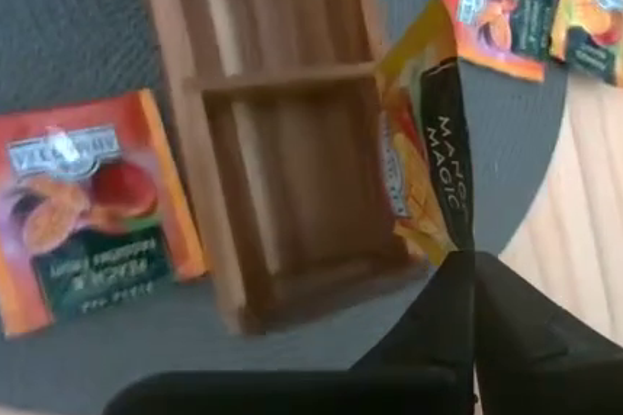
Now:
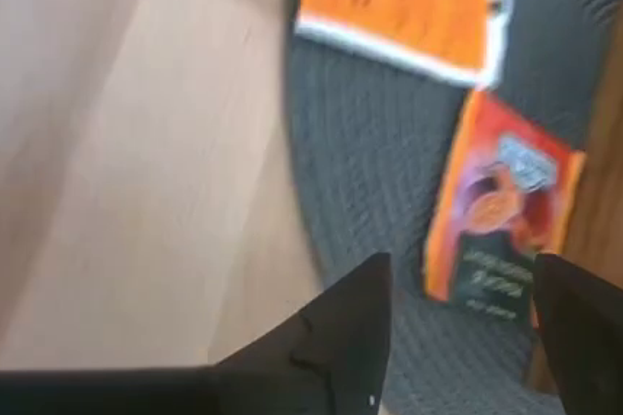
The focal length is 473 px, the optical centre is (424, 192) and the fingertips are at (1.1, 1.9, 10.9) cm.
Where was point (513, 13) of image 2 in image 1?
out of view
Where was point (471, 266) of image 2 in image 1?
[64, 279]
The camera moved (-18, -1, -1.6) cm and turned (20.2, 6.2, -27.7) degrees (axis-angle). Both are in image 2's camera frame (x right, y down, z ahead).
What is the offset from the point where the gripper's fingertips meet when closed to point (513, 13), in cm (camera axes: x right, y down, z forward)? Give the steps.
Same point in image 1: out of view, so can't triangulate
Depth by eye ≈ 18.4 cm
Right of the camera = (x - centre x) * depth / focal length = (513 - 424) * 18.4 / 473 = 3.5 cm
Down from the camera = (y - centre y) * depth / focal length = (13 - 192) * 18.4 / 473 = -7.0 cm
Offset = (right, down, depth) - fingertips = (3.5, -7.0, 18.4) - (1.1, 1.9, 10.9) = (2.4, -8.9, 7.5) cm
If I closed now, would that point be between the fingertips? no
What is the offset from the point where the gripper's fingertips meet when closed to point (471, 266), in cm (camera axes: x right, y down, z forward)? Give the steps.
Same point in image 1: (64, 279)
Lens distortion: small
Without the rotation = (64, 279) rotated by (-20.2, -6.2, 27.7) degrees = (-94, 246)
Shift in x = -94 - 471 = -565 px
Pixels from centre = -94 - 424 = -518 px
Depth = (focal length * move right - pixels from centre * move ahead) / shift = (473 * (-18) - (-518) * (-1.6)) / (-565) = (-8514 - 828.8) / (-565) = -9342.8 / (-565) = 16.5 cm
Right of the camera = (x - centre x) * depth / focal length = (471 - 424) * 16.5 / 473 = 1.6 cm
Down from the camera = (y - centre y) * depth / focal length = (266 - 192) * 16.5 / 473 = 2.6 cm
Offset = (right, down, depth) - fingertips = (1.6, 2.6, 16.5) - (1.1, 1.9, 10.9) = (0.5, 0.7, 5.6) cm
If I closed now, would that point be between the fingertips? no
